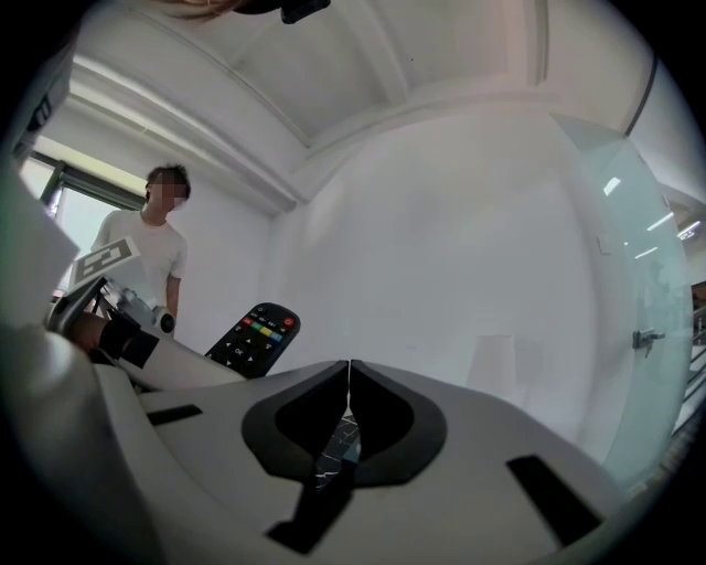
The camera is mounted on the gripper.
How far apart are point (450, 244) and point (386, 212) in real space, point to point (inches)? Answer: 15.2 inches
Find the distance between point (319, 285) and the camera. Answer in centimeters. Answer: 100.5 centimeters
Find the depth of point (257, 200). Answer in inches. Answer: 49.0 inches
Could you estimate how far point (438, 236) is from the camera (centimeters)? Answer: 71.4 centimeters
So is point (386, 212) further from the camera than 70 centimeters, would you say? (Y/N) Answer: Y
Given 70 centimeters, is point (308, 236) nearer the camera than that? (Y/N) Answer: N
